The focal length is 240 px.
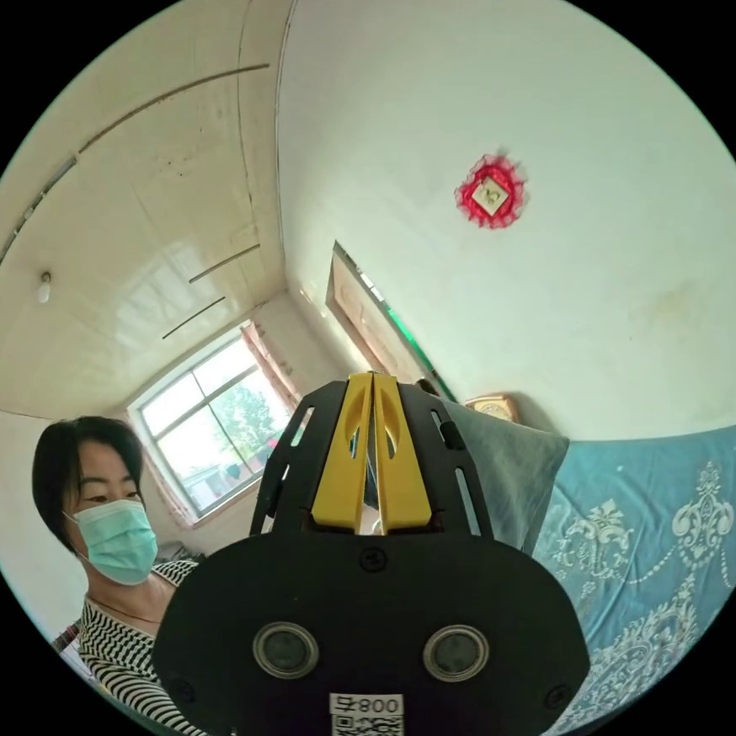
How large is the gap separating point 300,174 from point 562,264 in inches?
74.44

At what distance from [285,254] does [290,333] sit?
1.11 metres

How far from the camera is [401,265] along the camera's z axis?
4.249 ft

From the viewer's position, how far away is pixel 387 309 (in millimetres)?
1682

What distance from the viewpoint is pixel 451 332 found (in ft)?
4.13

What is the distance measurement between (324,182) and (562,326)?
5.403 ft

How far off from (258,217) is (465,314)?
2210mm

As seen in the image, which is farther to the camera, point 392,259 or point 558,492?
point 392,259

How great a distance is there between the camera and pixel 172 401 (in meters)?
3.05

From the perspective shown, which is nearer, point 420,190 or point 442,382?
point 420,190

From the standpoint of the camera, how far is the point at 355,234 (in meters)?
1.45

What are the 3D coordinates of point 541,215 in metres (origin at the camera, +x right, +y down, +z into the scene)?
(0.570, -0.513, 0.555)

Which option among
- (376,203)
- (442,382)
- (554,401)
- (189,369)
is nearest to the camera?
(554,401)

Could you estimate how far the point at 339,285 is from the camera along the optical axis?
2034mm

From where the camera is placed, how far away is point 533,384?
0.95 metres

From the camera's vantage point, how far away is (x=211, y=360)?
3.36m

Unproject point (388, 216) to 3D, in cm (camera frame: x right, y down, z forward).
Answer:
(10.8, -82.3, 112.8)

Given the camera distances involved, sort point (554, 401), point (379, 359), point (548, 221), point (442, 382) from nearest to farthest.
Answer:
point (548, 221)
point (554, 401)
point (442, 382)
point (379, 359)

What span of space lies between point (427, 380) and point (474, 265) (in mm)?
854

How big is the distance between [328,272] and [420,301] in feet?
3.56

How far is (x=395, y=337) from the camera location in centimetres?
170.9

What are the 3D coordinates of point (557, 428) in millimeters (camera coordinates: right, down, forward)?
(932, 288, 911)

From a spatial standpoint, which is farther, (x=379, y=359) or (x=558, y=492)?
(x=379, y=359)
